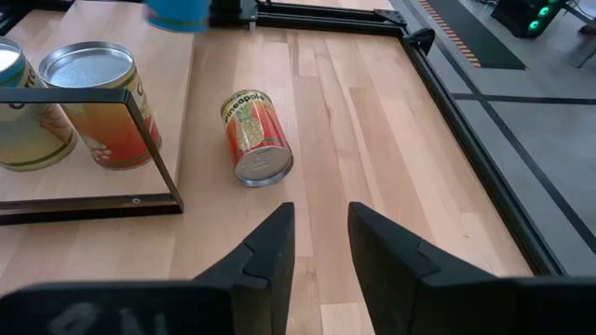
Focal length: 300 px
distance the counter at (390, 167) to the fallen can at (253, 137)	191 mm
the fallen can at (253, 137) depth estimate	320 mm
far object the counter at (390, 167) vs pixel (288, 281)	the counter at (390, 167)
pixel (439, 184) distance from viewpoint	393 mm
camera-to-pixel (504, 116) distance	2007 mm
lens-to-pixel (191, 89) distance	455 mm
which farther pixel (369, 42) or pixel (189, 22)	pixel (369, 42)
pixel (122, 108) range from camera	249 mm
